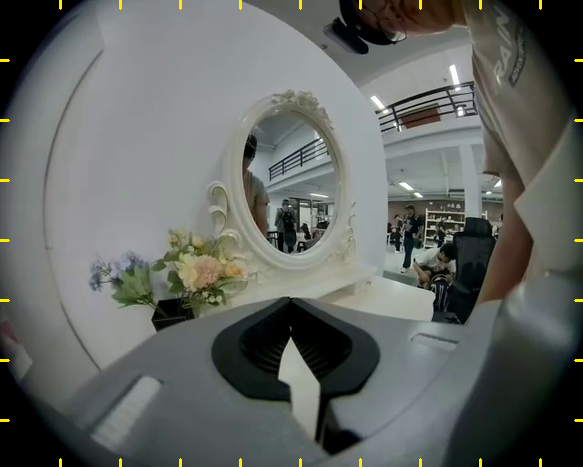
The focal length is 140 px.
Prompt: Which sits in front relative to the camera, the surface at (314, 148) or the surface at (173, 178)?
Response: The surface at (173, 178) is in front.

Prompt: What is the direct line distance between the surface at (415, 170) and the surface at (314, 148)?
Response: 4526 mm

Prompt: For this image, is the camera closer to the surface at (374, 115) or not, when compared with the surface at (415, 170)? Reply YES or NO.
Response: YES

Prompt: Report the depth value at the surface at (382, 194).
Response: Close to 947 mm.

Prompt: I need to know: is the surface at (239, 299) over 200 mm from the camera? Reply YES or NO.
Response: YES

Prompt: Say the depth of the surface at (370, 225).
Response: That's 823 mm.

